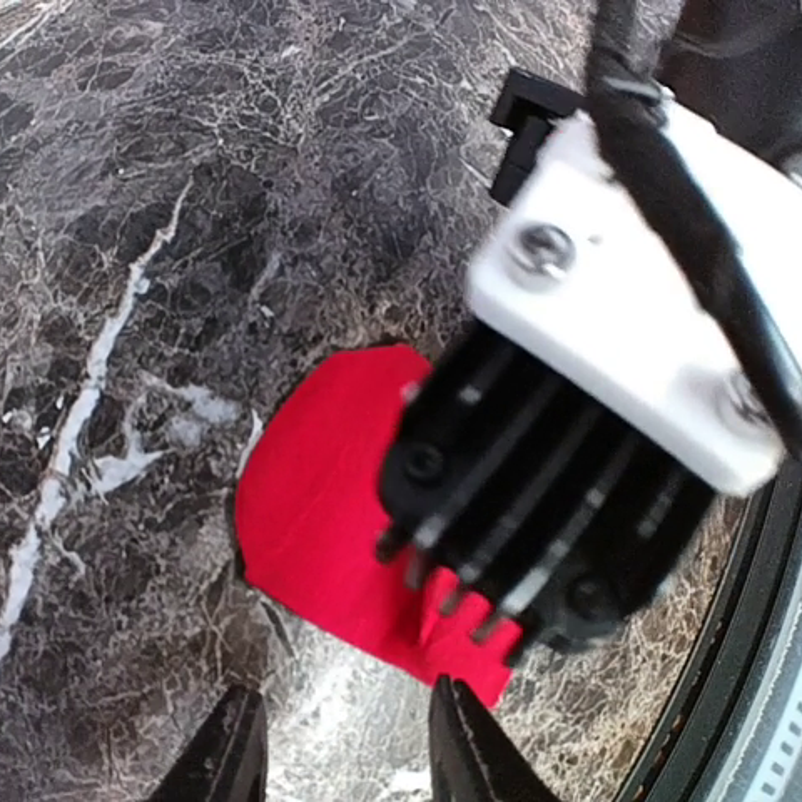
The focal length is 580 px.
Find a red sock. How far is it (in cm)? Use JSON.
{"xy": [309, 517], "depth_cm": 14.6}
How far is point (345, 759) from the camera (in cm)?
14.0
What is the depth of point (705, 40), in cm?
7.5
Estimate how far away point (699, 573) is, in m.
0.186
